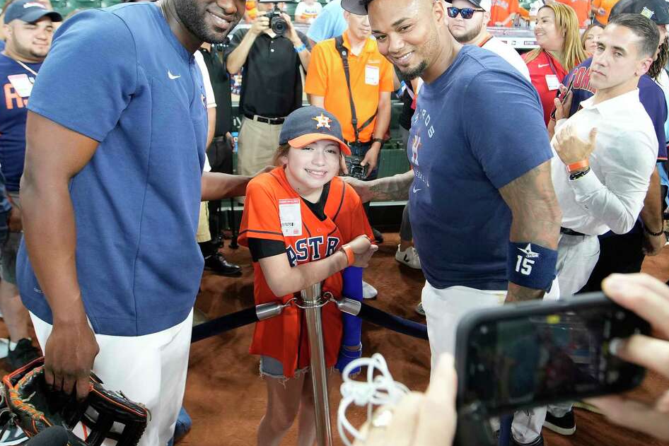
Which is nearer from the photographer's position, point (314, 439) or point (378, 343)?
point (314, 439)

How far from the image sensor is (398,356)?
3705 millimetres

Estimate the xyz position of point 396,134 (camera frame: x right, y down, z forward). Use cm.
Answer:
(66, -94, 608)

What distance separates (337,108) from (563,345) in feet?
13.4

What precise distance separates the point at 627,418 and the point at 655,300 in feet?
0.54

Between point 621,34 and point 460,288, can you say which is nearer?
point 460,288

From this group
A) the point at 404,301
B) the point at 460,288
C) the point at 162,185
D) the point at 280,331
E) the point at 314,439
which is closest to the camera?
the point at 162,185

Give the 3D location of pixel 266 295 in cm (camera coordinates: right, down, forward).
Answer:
(-29, 30, 244)

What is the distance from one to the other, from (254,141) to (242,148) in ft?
0.53

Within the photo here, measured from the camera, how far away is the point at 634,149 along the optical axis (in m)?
2.32

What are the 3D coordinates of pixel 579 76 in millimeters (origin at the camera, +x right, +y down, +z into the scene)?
(1485, -887, 3427)

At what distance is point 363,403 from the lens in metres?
0.78

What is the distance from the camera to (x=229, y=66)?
4.71 metres

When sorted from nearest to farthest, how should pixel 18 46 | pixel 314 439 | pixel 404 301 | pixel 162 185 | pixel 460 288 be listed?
pixel 162 185 < pixel 460 288 < pixel 314 439 < pixel 18 46 < pixel 404 301

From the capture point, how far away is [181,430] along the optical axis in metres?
3.02

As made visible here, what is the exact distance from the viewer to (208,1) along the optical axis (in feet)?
5.44

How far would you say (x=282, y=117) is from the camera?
190 inches

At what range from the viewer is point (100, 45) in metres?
1.45

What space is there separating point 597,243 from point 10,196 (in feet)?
10.7

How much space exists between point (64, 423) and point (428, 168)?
1.32m

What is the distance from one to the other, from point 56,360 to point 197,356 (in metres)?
2.26

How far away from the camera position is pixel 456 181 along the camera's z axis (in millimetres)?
1823
